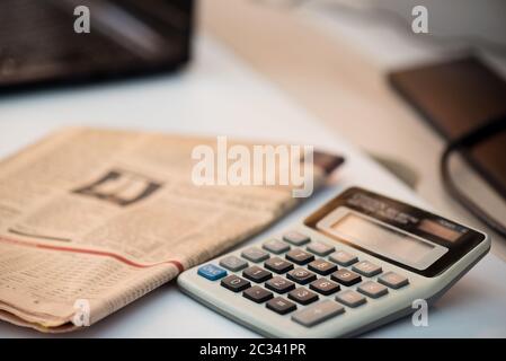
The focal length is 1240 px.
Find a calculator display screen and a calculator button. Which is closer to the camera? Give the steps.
Calculator display screen: pixel (394, 230), depth ≈ 60.5 cm
Calculator button: pixel (318, 313), depth ≈ 54.2 cm
Depths: 54.2 < 60.5
Closer to the camera: calculator button
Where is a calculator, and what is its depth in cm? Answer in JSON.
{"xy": [338, 269], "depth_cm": 57.9}
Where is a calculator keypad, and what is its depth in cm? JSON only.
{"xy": [305, 272], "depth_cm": 57.6}
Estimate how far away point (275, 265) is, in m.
0.58
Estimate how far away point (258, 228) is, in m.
0.63
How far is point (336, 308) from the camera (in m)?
0.55
